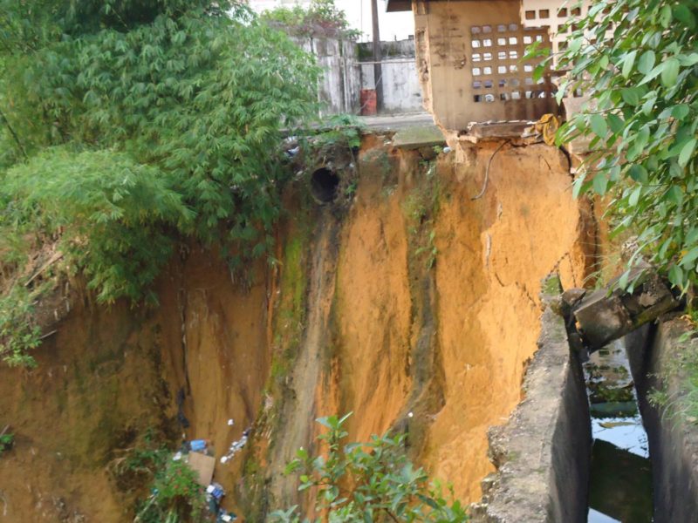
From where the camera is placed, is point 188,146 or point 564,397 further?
point 188,146

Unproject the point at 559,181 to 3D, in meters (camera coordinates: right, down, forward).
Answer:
(1.92, -0.73, 7.44)

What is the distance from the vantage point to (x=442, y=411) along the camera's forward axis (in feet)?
26.5

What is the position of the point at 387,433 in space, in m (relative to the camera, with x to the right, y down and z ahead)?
(0.22, 1.00, 4.72)

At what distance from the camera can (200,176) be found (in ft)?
30.6

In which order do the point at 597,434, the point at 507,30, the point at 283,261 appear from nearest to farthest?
1. the point at 597,434
2. the point at 507,30
3. the point at 283,261

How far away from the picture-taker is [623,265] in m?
5.96

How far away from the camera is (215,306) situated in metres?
11.5

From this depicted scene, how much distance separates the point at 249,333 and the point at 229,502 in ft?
7.61

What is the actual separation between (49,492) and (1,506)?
22.1 inches

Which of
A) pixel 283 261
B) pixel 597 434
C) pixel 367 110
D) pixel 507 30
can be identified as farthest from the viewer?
pixel 367 110

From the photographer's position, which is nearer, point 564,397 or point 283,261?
point 564,397

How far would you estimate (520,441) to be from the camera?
167 inches

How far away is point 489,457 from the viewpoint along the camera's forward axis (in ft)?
14.3

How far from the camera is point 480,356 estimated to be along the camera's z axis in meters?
8.07

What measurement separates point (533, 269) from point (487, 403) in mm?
1325

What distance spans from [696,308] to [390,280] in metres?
5.06

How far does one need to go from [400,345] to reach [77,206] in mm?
3863

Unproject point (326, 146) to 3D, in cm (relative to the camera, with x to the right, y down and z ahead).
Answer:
(-30, -154, 1092)

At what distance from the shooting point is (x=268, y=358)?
36.8ft

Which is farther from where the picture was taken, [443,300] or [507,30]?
[443,300]

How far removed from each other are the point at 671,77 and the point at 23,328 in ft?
29.3

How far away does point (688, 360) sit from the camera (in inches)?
182
